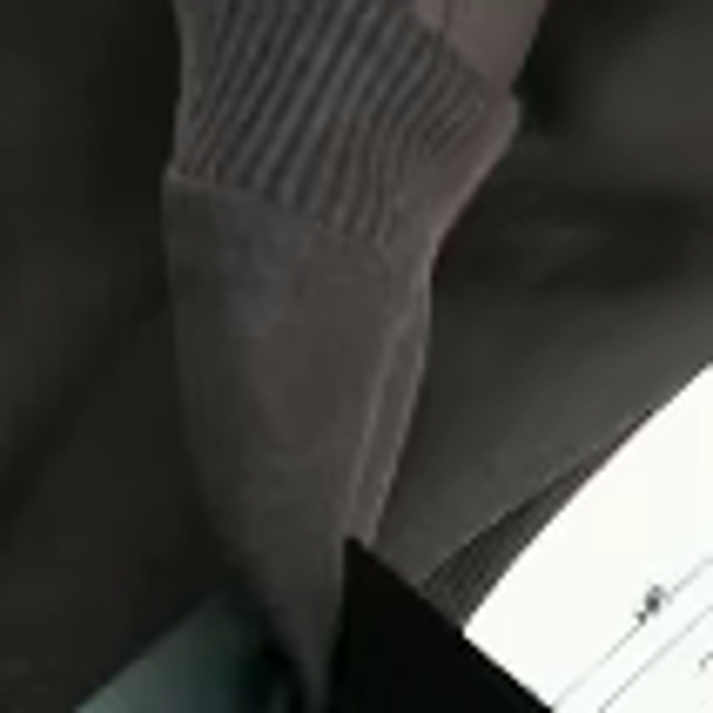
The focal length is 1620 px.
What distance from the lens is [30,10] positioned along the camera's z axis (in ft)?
1.035

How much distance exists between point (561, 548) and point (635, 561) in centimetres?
2.1

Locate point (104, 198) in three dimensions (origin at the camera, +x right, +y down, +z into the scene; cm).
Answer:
(-5.1, -3.2, 32.3)

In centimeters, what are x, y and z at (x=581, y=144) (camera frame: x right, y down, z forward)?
(4.8, -4.5, 34.5)

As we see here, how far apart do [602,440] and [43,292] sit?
0.133m

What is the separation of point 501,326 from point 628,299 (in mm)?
29

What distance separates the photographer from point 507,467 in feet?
1.181

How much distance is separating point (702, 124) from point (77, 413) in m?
0.144

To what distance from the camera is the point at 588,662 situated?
422mm

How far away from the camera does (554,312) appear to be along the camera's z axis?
0.350m

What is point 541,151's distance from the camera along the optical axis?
0.346 metres

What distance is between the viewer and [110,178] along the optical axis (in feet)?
1.059

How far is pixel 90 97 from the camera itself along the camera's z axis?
1.048ft

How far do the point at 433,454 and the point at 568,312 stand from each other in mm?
42

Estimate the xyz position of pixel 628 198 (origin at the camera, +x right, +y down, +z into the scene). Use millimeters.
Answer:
(58, -34, 351)

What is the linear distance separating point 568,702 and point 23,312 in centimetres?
18.7

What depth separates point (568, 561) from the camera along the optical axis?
0.415m

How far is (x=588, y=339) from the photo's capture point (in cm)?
35.3
